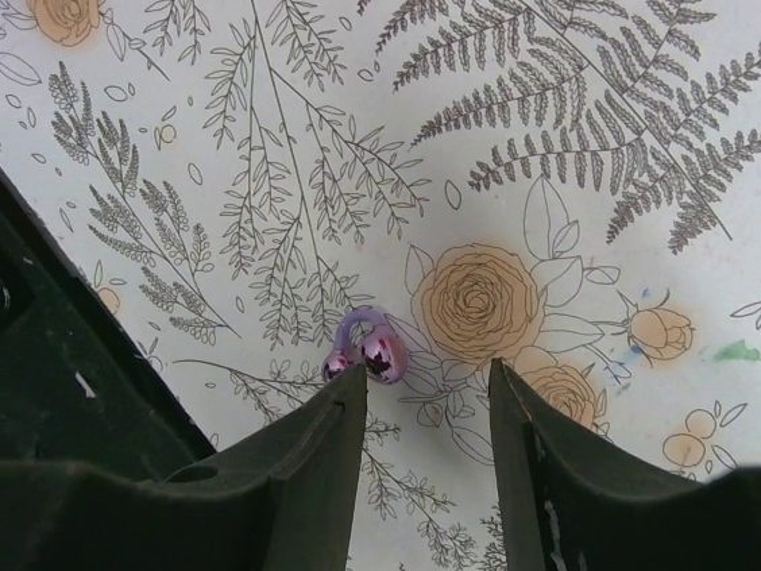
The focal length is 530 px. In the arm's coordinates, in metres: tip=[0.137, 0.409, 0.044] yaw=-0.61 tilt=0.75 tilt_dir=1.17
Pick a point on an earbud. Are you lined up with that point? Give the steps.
Earbud: pixel (382, 350)
Going straight down, the gripper lands at: (444, 354)
Gap right in the image: about -0.018 m
Gap up in the image: about 0.003 m
Image right, in the arm's axes = (cos(yaw), sin(yaw)) = (cos(-0.61), sin(-0.61)) = (0.820, -0.573)
Image up, in the arm's axes = (-sin(yaw), cos(yaw)) = (0.573, 0.820)
Move = gap right * image right + gap up * image up = -0.018 * (0.820, -0.573) + 0.003 * (0.573, 0.820) = (-0.013, 0.013) m
Goal = tip + move = (0.137, 0.409) + (-0.013, 0.013) = (0.124, 0.422) m
Distance to move = sqrt((-0.013)^2 + 0.013^2) = 0.018 m
Lined up (within 0.02 m)? 0.018 < 0.02, so yes
